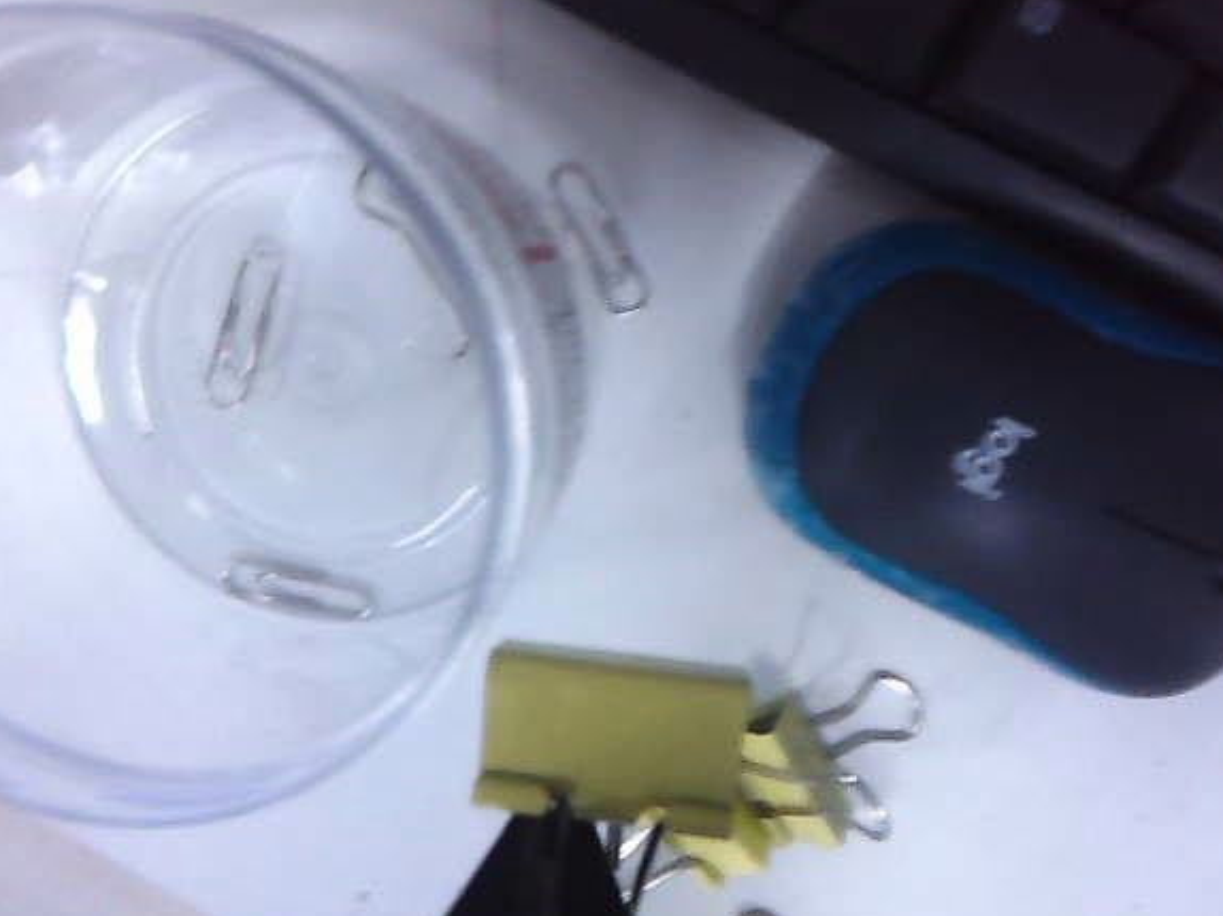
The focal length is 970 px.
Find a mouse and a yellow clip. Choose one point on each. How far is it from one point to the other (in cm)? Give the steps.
Mouse: pixel (1081, 471), depth ≈ 13.4 cm
Yellow clip: pixel (623, 733), depth ≈ 9.3 cm
Gap across the image ≈ 6.6 cm
Depth gap = 13.4 − 9.3 = 4.1 cm
Distance = √(gap across the image² + depth gap²) = √(6.6² + 4.1²) = 7.8 cm
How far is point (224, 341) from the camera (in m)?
0.18
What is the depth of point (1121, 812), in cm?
18.4
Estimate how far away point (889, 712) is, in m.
0.18
